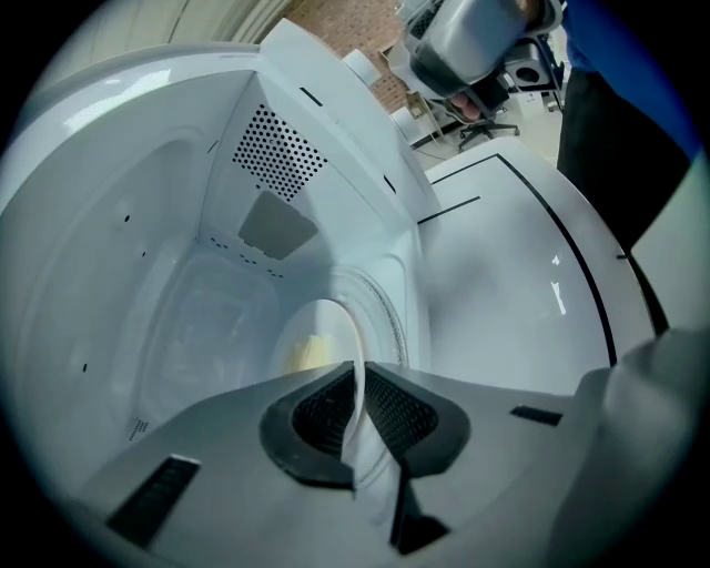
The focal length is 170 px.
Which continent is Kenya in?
Kenya is in Africa.
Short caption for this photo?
Gripper reaching into an open microwave
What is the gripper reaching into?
It is reaching into the white interior of a microwave.
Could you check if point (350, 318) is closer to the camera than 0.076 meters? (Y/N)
N
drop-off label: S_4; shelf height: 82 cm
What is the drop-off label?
S_4
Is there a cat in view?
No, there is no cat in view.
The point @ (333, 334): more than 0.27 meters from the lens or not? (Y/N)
N
